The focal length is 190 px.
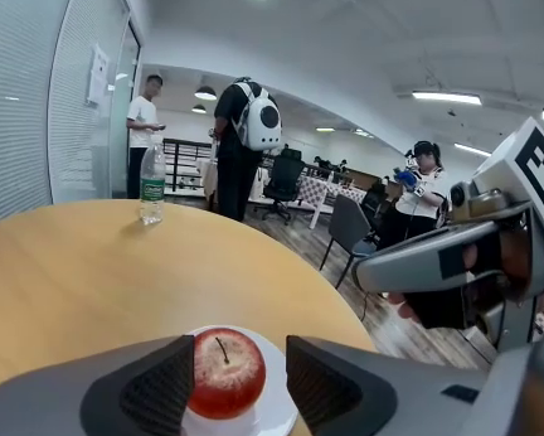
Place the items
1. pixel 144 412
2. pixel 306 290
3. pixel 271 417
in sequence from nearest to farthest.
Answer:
pixel 144 412, pixel 271 417, pixel 306 290

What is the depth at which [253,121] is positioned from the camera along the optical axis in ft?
4.688

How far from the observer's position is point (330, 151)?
18.380 ft

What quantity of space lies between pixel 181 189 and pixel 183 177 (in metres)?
0.233

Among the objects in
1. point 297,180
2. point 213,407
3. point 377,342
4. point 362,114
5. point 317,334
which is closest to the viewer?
point 213,407

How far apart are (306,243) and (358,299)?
1039mm

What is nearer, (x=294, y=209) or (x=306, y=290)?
(x=306, y=290)

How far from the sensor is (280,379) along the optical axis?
0.164 meters

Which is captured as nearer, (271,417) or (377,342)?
(271,417)

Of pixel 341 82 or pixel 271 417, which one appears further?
pixel 341 82

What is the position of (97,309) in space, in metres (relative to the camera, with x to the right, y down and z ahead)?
(-0.239, 0.120, 0.176)

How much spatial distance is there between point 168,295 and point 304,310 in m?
0.226

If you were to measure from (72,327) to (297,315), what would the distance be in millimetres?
332

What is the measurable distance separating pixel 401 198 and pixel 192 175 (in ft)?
9.824

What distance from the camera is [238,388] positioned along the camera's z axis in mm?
103

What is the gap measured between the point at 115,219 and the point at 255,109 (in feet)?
4.382

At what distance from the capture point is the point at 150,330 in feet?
0.597

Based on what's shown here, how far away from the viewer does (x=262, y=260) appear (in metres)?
0.425

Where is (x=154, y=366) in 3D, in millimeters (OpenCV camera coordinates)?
(-42, 54, 48)

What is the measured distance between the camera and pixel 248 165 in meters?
1.694

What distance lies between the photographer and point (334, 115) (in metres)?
3.786

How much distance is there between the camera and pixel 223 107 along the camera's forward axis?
4.551ft

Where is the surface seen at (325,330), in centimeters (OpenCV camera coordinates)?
(9.0, 17.3, 26.6)
